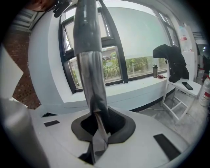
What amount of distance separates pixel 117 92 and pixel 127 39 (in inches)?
32.81

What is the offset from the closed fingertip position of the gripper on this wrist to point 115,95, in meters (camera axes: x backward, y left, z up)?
(-0.395, -0.119, -0.074)

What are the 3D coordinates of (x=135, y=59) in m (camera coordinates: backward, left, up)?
(-0.699, -0.512, 0.405)

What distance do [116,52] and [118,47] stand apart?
10.0cm

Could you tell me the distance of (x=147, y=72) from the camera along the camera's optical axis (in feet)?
2.438

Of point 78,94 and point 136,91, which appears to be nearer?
point 136,91

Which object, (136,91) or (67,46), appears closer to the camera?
(136,91)

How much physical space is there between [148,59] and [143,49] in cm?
20.8

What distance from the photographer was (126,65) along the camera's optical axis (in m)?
0.637

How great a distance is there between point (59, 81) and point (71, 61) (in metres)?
0.427

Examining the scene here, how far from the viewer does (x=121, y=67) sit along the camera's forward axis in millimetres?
650

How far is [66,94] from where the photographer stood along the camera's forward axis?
2.111ft

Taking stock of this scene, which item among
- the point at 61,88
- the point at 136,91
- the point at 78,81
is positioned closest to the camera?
the point at 136,91

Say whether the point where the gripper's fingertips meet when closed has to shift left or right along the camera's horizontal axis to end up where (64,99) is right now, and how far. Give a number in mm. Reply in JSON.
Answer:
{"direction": "left", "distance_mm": 575}

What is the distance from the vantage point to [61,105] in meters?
0.573

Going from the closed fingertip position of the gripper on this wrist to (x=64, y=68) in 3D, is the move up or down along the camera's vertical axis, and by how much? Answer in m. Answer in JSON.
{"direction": "up", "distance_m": 0.303}

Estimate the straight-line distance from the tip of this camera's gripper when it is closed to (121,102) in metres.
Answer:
0.495

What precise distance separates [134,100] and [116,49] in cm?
72.3

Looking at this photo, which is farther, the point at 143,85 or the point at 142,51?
the point at 142,51

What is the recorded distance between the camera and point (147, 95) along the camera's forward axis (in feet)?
1.648

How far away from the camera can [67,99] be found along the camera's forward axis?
0.632 m

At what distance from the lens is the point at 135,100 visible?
20.52 inches

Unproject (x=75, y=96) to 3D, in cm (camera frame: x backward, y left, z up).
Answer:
(-68.0, 44.7, -19.6)

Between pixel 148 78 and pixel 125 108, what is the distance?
611mm

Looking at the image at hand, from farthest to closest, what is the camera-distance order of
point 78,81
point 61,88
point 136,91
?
1. point 78,81
2. point 61,88
3. point 136,91

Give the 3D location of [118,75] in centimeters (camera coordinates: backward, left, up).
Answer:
(-80.7, -23.6, 12.7)

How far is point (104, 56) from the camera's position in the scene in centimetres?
72.1
